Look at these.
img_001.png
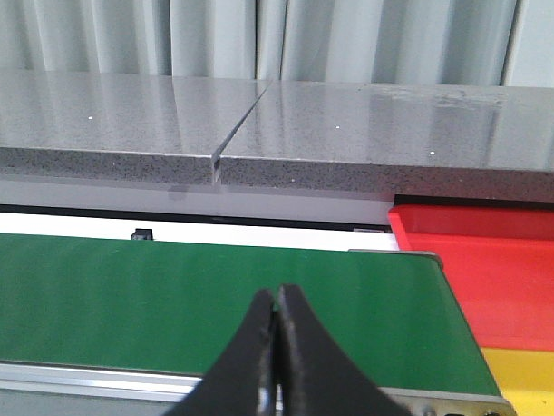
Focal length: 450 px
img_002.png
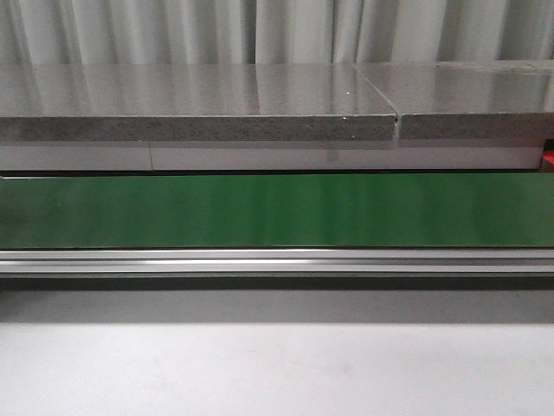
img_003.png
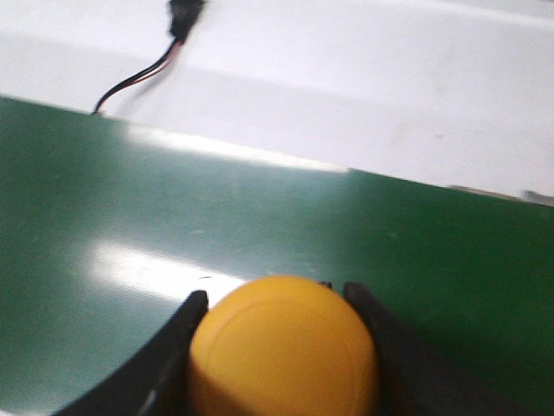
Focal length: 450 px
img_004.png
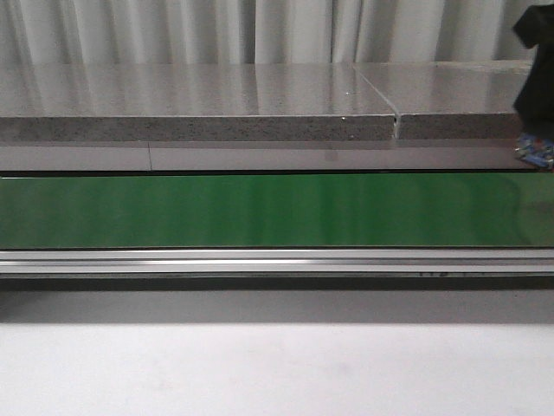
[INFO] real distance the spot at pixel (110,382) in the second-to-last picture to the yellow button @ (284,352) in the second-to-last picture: 3.1 cm
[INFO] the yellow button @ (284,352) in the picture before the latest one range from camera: 8.5 cm
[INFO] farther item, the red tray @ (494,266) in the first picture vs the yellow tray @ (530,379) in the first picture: the red tray
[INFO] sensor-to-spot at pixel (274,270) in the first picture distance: 35.9 cm
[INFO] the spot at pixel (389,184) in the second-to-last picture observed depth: 21.6 cm
